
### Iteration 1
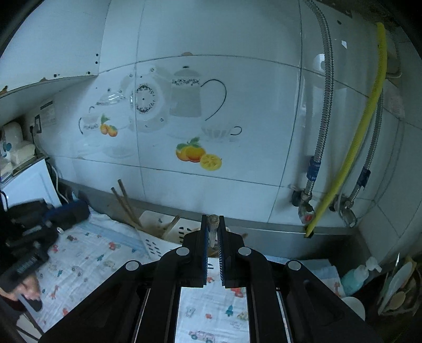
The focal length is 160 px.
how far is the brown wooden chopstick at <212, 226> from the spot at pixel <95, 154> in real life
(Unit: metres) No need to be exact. I get 0.45 m.
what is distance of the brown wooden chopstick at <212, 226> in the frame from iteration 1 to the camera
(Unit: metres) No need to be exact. Around 0.11 m.

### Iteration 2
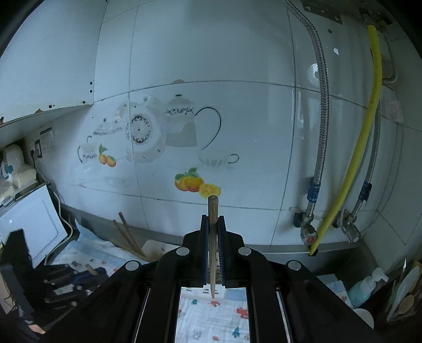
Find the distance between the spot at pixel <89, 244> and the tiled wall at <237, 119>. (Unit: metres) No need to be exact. About 0.64 m.
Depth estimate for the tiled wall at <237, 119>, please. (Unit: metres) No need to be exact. The tiled wall at <237, 119> sits about 0.27 m away.
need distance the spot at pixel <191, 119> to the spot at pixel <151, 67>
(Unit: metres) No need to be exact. Estimated: 0.14 m.
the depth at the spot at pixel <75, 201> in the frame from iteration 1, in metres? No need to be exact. Depth: 0.13 m.

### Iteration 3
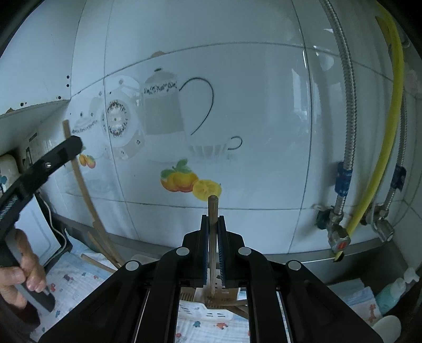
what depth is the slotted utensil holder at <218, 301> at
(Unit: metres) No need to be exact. Its depth is about 0.20 m.
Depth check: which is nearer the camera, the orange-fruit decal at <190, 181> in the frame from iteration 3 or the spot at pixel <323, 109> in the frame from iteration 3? The spot at pixel <323, 109> in the frame from iteration 3, it seems.
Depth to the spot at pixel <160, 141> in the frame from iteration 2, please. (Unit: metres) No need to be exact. Somewhere near 0.31 m.
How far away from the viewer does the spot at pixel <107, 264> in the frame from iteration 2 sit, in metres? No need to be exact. Depth: 0.39 m.
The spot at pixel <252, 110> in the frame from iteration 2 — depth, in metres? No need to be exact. Depth: 0.26 m.
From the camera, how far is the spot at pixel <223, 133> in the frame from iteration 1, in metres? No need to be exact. Close to 0.30 m.
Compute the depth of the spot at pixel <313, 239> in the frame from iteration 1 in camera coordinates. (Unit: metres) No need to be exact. Estimated at 0.36 m.
